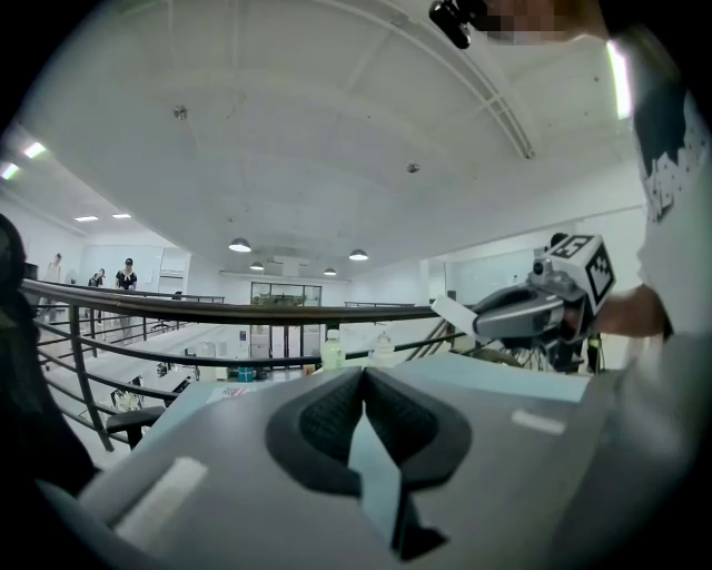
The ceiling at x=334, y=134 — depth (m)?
I'd say 2.109 m.
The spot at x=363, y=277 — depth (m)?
I'd say 6.899 m.
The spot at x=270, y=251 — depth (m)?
I'd say 6.153 m.
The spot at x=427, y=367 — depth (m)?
I'd say 0.714 m.
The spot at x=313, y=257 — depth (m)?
I'd say 6.847 m.
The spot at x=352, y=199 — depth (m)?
I'd say 3.840 m.
